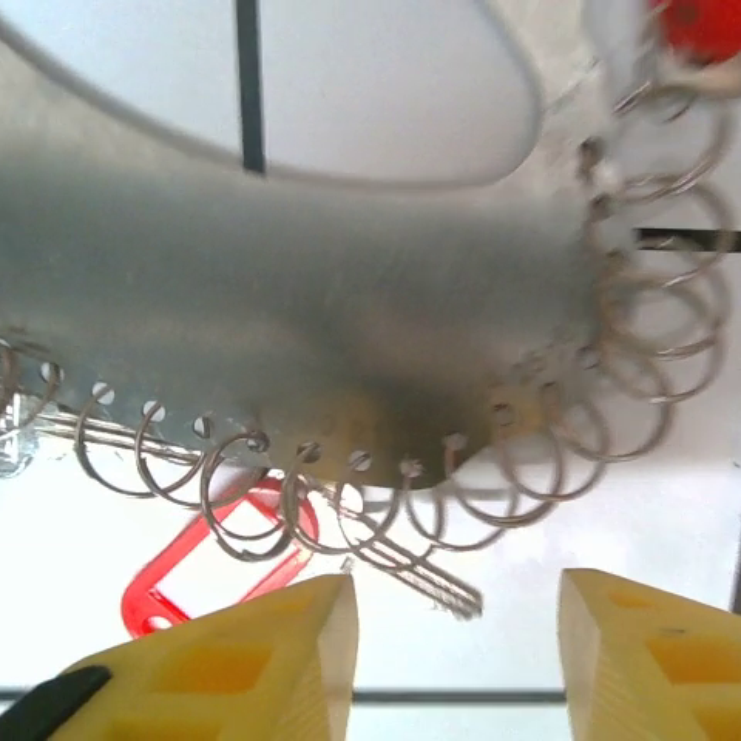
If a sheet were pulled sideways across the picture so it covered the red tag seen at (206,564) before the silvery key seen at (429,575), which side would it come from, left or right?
left

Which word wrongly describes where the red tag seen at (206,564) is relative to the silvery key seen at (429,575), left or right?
right

